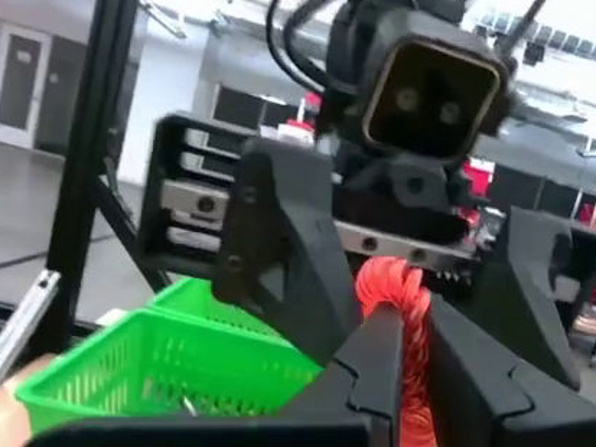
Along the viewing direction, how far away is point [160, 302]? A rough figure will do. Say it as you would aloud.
Thirty-two centimetres.

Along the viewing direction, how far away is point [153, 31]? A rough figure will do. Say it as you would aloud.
Four hundred seventy-four centimetres.

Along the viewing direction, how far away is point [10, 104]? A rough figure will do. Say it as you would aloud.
Four hundred eighty-seven centimetres.

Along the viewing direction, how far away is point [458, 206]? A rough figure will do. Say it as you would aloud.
Nineteen centimetres.

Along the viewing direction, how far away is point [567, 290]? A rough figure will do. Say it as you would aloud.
Eighteen centimetres.

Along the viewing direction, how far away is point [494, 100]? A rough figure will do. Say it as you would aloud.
Seventeen centimetres.

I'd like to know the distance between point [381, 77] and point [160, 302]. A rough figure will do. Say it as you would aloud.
Twenty-two centimetres.

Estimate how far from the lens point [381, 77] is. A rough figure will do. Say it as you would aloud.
Seventeen centimetres.

